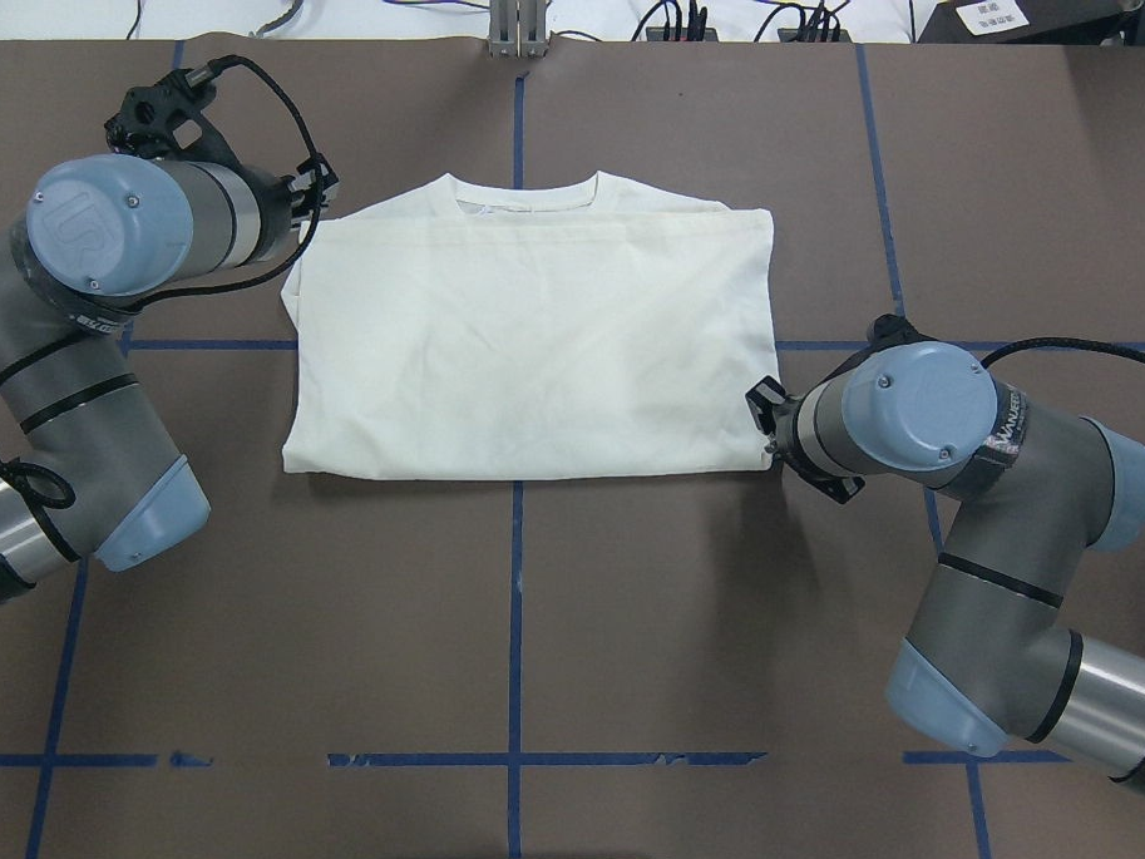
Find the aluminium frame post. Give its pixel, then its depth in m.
(517, 28), 0.993 m
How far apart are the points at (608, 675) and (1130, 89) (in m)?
0.919
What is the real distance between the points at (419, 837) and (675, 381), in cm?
47.3
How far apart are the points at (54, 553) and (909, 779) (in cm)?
69.1
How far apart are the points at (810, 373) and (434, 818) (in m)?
0.555
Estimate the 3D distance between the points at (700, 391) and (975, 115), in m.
0.505
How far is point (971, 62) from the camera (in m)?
1.037
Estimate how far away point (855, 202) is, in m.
0.974
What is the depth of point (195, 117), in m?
0.617
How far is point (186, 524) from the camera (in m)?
0.566
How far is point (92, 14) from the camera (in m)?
1.197
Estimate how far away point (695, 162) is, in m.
0.984
